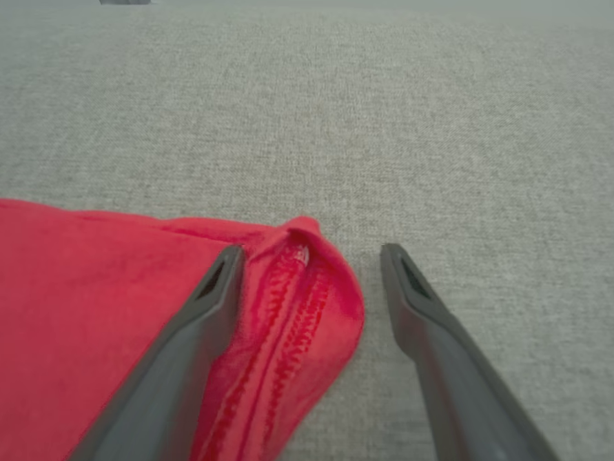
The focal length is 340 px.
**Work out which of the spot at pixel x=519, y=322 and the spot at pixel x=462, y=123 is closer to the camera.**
the spot at pixel x=519, y=322

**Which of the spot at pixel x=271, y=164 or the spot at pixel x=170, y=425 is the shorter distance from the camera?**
the spot at pixel x=170, y=425

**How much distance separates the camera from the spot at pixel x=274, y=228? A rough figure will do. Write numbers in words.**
one hundred eight millimetres

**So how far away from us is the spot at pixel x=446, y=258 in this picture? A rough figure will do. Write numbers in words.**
one hundred ten millimetres

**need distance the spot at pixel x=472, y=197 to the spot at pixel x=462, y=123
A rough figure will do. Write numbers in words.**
forty-two millimetres

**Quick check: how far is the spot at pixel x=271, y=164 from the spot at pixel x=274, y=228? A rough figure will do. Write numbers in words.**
thirty-one millimetres

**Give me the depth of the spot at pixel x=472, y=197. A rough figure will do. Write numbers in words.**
one hundred twenty-five millimetres

